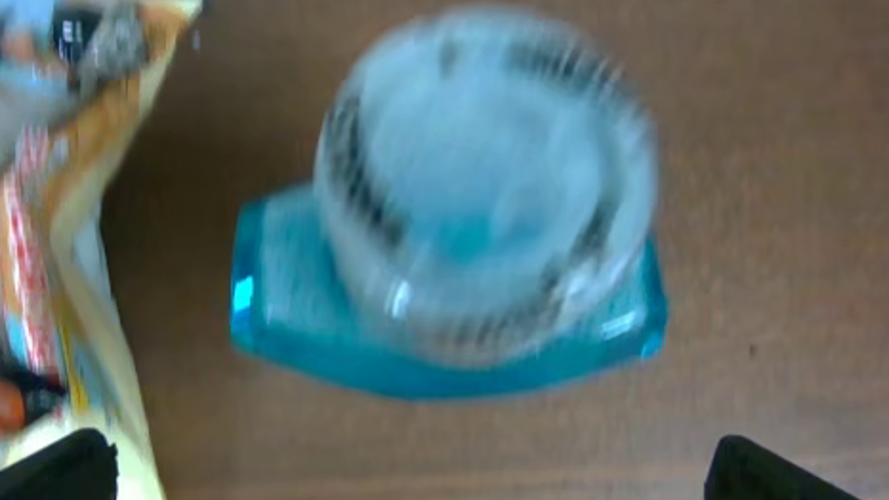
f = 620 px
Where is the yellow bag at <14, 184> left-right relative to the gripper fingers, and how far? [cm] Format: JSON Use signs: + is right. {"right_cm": -10.2}
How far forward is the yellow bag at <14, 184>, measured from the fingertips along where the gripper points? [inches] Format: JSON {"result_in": 3.1}
